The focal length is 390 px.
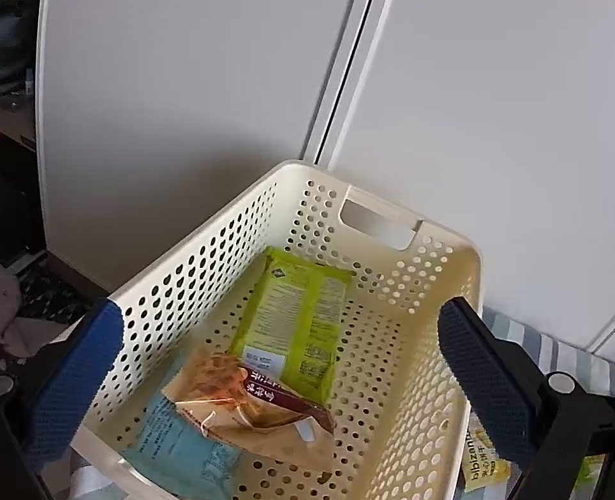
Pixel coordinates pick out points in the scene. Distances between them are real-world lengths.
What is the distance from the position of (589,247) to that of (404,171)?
22.7cm

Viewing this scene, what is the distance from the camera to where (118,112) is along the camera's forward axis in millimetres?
427

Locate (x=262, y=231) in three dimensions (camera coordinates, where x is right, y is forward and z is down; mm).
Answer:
(-39, 339, -16)

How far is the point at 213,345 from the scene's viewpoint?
0.292 metres

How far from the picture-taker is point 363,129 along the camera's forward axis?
1.173ft

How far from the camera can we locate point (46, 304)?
63.1 cm

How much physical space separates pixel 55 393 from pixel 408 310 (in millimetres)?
332

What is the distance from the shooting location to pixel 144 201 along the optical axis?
1.611 ft

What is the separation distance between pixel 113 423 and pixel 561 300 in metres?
0.452

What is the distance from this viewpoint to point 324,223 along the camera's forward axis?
0.353 meters

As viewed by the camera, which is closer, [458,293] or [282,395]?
[282,395]

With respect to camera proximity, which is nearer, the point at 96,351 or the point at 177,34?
the point at 96,351

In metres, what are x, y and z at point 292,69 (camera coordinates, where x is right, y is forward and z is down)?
(-0.013, 0.341, -0.168)

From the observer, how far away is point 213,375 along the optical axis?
207 mm

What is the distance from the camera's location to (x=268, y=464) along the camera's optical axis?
0.234m

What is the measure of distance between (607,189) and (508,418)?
0.356m

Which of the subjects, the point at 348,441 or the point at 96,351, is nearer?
the point at 96,351

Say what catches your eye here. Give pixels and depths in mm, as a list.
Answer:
- green packet (298, 314): 290 mm
- brown packet (256, 412): 203 mm
- pale blue packet (180, 451): 193 mm
